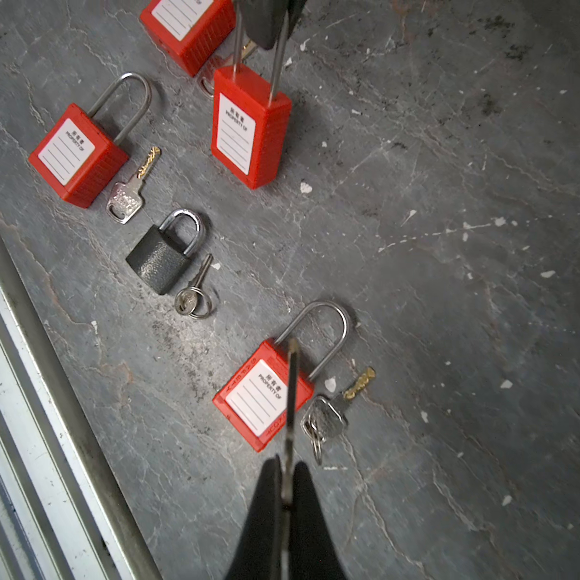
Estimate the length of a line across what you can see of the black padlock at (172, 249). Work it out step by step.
Real size ≈ 3.1 cm
Edge pixels: (149, 230), (189, 263)
Apparent size = sqrt((189 - 149)^2 + (263 - 230)^2) = 52 px
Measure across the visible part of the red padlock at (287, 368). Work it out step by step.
Real size ≈ 3.7 cm
Edge pixels: (260, 344), (312, 391)
Apparent size = sqrt((312 - 260)^2 + (391 - 344)^2) = 70 px
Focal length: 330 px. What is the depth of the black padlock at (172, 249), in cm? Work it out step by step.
Depth = focal length * real size / apparent size = 330 * 3.1 / 52 = 19.7 cm
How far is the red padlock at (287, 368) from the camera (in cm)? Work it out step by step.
Depth = focal length * real size / apparent size = 330 * 3.7 / 70 = 17.4 cm
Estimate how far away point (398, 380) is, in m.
0.190
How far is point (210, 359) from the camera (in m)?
0.205
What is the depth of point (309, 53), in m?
0.204
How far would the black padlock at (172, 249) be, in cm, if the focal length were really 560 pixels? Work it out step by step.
Depth = focal length * real size / apparent size = 560 * 3.1 / 52 = 33.4 cm
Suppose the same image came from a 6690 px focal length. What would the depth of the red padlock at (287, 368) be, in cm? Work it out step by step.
Depth = focal length * real size / apparent size = 6690 * 3.7 / 70 = 353.6 cm
